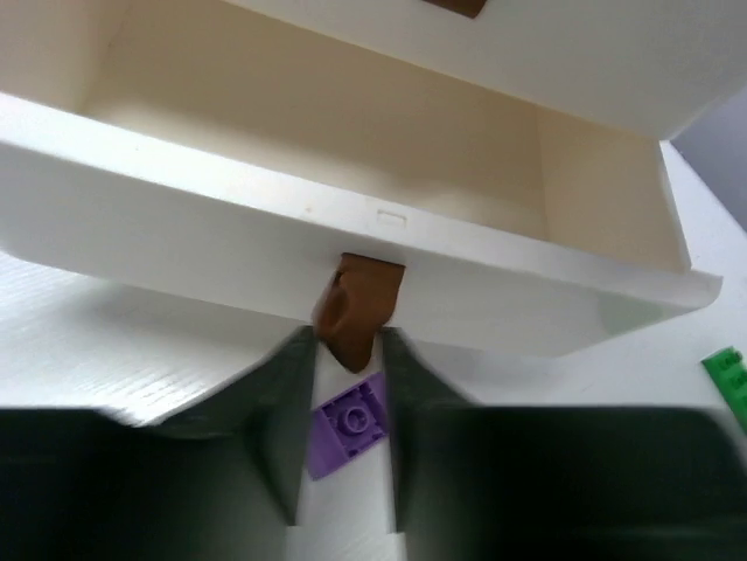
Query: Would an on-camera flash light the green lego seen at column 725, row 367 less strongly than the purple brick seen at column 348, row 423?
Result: Yes
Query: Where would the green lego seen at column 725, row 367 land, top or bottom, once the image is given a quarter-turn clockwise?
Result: Bottom
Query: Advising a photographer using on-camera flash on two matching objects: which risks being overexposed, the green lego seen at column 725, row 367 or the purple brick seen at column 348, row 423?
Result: The purple brick
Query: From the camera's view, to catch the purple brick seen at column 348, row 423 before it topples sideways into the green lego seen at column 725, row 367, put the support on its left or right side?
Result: Right
